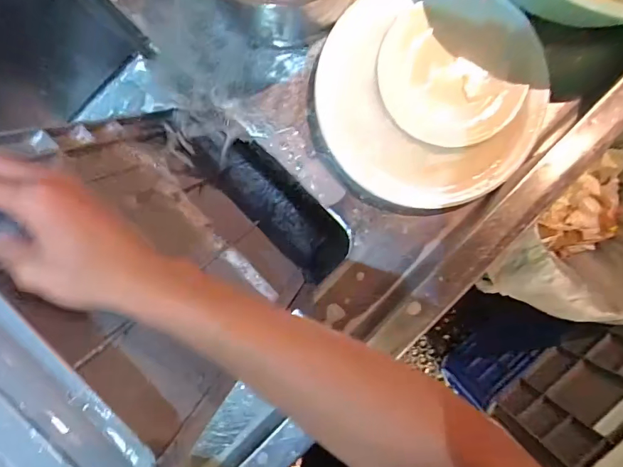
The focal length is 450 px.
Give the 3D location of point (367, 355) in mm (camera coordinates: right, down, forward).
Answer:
(37, 81, 298)

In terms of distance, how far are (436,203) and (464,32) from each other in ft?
0.579

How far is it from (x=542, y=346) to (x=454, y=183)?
0.723 metres

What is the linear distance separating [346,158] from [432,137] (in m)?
0.093

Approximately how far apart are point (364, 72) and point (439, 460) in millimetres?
353

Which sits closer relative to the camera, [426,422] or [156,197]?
[426,422]

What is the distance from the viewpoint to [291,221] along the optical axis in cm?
64.6

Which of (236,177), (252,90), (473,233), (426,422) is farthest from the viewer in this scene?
(236,177)

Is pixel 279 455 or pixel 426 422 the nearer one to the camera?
pixel 426 422

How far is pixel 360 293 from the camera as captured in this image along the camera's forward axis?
48.5cm

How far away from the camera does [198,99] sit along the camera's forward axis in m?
0.481

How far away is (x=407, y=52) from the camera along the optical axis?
447 millimetres

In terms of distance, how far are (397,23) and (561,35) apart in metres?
0.186

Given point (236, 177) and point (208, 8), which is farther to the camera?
point (236, 177)

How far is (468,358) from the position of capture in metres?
1.220

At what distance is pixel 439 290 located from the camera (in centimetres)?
43.9

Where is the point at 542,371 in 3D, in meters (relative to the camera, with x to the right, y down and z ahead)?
(0.498, 0.299, 0.997)

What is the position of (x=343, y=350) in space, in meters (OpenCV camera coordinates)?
(0.022, 0.079, 0.304)

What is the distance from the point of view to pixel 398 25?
17.84 inches

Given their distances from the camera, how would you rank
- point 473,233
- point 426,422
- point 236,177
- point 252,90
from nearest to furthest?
point 426,422
point 473,233
point 252,90
point 236,177

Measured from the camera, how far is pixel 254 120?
482mm

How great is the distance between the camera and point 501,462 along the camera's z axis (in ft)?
0.838

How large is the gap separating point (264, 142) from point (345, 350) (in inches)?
10.31
